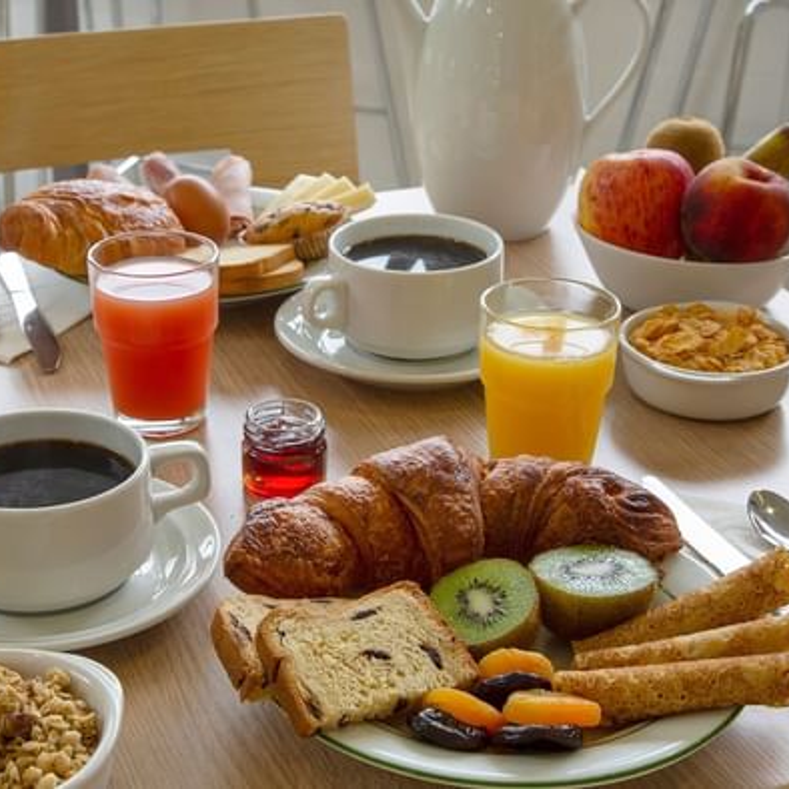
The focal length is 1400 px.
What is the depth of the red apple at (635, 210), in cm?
124.0
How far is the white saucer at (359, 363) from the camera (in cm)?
114.1
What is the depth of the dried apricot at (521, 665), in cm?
73.5
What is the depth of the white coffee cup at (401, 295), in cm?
113.1
